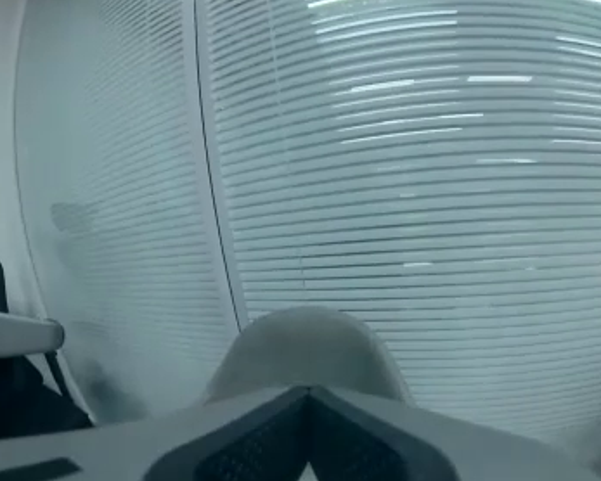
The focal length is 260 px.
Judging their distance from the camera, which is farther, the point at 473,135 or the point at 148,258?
the point at 148,258

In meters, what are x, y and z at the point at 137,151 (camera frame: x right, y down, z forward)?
(-0.409, -0.229, 0.597)

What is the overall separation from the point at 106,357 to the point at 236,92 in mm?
1026

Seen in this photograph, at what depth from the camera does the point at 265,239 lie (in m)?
0.518

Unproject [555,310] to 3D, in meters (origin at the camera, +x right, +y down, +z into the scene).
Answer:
(0.454, 0.116, 0.337)

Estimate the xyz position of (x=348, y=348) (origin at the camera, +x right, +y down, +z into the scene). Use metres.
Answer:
(0.072, 0.162, 0.366)

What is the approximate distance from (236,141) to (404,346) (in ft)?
1.697

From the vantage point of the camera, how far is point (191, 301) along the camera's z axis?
0.616 meters

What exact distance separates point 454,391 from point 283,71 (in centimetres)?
69.9

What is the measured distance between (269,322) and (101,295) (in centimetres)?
70.5

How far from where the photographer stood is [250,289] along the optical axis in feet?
1.807

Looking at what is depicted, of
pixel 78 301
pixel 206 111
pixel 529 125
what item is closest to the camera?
pixel 529 125

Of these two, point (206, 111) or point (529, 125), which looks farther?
point (206, 111)

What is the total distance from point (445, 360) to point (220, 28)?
2.658 ft

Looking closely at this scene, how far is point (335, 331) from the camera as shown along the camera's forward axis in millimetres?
383

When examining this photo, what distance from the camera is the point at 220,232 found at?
0.552 m

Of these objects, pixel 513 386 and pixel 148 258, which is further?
pixel 148 258

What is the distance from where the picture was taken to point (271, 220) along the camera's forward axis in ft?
1.662

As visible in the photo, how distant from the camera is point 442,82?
0.359 metres

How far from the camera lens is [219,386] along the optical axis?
15.86 inches

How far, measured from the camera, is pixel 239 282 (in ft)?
1.827

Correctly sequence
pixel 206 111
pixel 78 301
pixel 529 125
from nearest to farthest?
pixel 529 125
pixel 206 111
pixel 78 301

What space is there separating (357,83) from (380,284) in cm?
35.3
